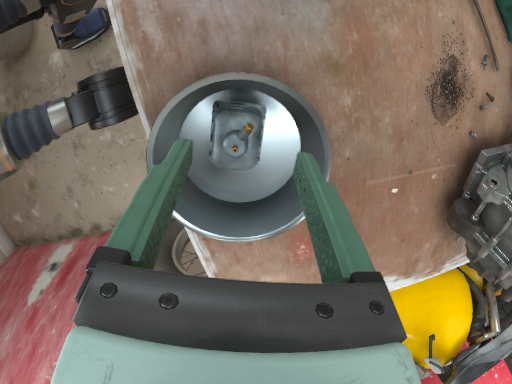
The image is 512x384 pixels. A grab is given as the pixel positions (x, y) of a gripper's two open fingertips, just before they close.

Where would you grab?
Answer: [[200, 131], [274, 140]]

